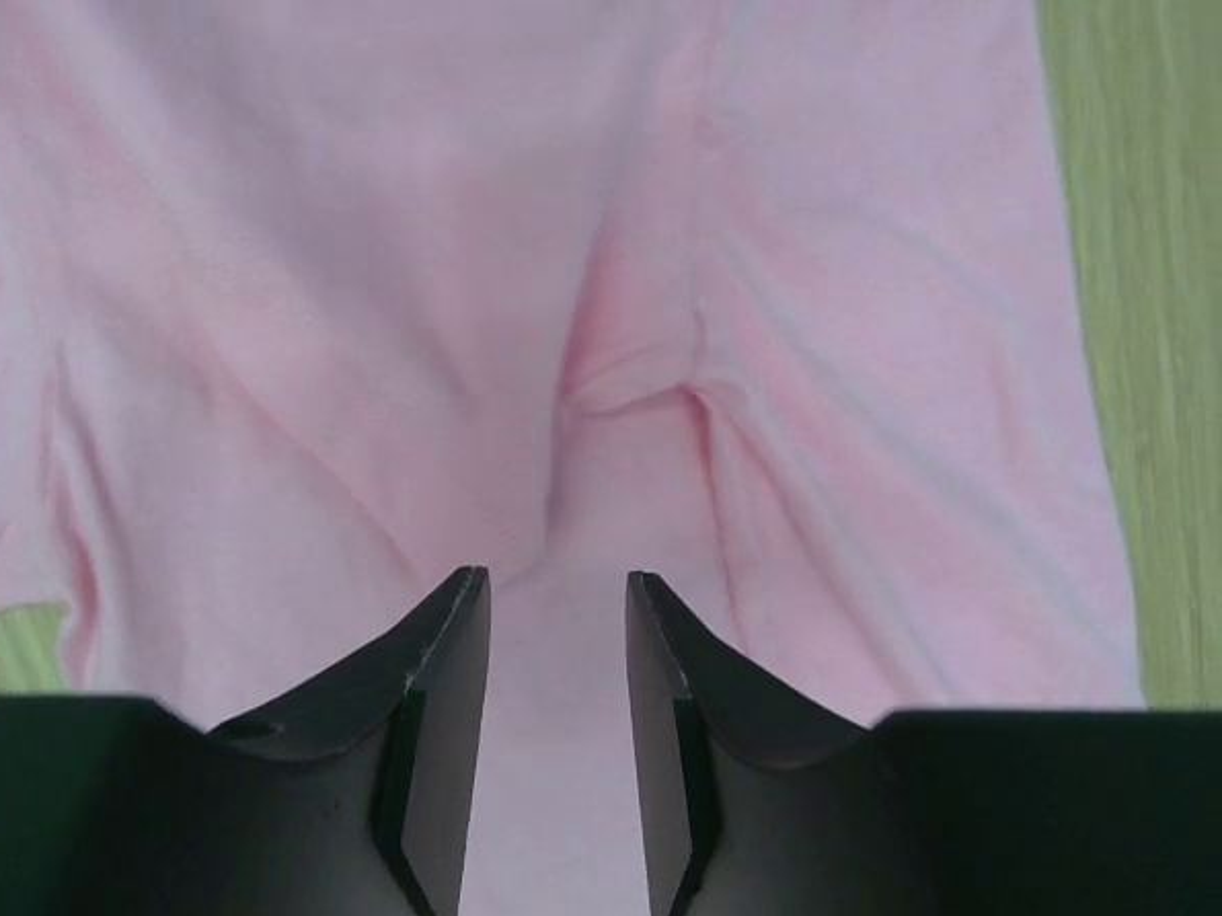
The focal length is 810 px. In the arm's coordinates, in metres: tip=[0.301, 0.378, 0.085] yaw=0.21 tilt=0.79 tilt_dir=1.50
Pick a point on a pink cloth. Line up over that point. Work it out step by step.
Pink cloth: at (315, 307)
Where the gripper would land: (487, 528)
Gap right in the image ≈ -0.042 m
Gap up in the image ≈ 0.056 m
Image right, in the arm's axes = (cos(yaw), sin(yaw)) = (cos(0.21), sin(0.21)) = (0.978, 0.208)
Image up, in the arm's axes = (-sin(yaw), cos(yaw)) = (-0.208, 0.978)
Move = gap right × image right + gap up × image up = -0.042 × (0.978, 0.208) + 0.056 × (-0.208, 0.978) = (-0.053, 0.046) m
Goal = tip + move = (0.301, 0.378) + (-0.053, 0.046) = (0.248, 0.424) m
Length of the move = √((-0.053)² + 0.046²) = 0.070 m
Lined up to begin with (within 0.02 m)? 0.070 ≥ 0.02, so no
